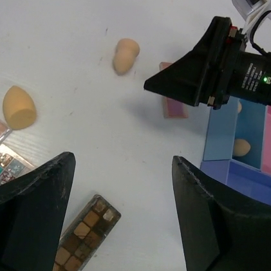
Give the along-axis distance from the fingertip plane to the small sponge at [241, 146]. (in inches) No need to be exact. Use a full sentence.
The gripper's remaining advance to be level with the small sponge at [241, 146] is 7 in.
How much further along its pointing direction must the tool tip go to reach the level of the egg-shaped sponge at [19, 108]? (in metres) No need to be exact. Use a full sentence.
The approach depth from the fingertips to the egg-shaped sponge at [19, 108] is about 0.14 m.
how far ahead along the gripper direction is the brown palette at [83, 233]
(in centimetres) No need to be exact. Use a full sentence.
Looking down the gripper's axis, the fingertips are behind the brown palette at [83, 233] by 3 cm.
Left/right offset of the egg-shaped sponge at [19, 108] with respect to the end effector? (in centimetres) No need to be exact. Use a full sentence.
Laterally, the egg-shaped sponge at [19, 108] lies away from the gripper tips by 14 cm left.
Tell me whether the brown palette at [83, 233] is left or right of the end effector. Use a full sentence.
From the hand's current position, the brown palette at [83, 233] is to the left.
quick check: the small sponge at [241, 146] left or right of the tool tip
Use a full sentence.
From the hand's current position, the small sponge at [241, 146] is to the right.
